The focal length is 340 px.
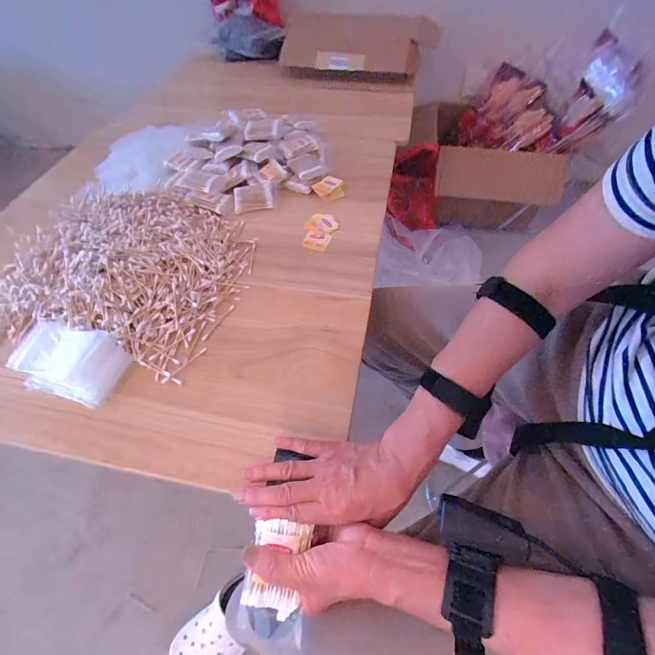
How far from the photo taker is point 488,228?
1.24 m

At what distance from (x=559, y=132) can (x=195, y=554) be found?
4.999ft

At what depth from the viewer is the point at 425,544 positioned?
0.30 meters

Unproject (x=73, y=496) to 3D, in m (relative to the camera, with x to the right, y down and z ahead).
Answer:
(-0.624, 0.415, 0.830)

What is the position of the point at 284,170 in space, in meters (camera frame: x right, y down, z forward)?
(-0.086, -0.317, 0.683)

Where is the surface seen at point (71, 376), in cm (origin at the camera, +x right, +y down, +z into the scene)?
(-33.5, 6.4, 44.1)

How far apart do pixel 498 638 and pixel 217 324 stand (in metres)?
0.45

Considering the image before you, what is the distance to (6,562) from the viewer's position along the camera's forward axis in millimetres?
778

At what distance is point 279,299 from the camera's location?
0.53 meters

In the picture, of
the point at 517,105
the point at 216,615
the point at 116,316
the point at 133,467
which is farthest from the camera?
the point at 517,105

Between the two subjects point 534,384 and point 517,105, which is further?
point 517,105

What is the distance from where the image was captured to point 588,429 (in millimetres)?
303

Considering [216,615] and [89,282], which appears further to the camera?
[216,615]

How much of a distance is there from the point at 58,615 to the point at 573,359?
3.534ft

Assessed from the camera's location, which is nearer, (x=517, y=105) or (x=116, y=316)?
(x=116, y=316)

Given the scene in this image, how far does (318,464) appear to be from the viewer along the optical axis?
35.6 centimetres

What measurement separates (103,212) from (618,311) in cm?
73.6

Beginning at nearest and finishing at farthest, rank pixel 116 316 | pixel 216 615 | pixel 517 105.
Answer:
pixel 116 316
pixel 216 615
pixel 517 105

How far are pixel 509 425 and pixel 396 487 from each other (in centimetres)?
23.5

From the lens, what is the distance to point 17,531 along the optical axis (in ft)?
2.65

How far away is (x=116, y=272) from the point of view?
495 mm

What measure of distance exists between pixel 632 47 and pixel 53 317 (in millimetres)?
1484

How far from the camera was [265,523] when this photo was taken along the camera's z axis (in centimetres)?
33.9
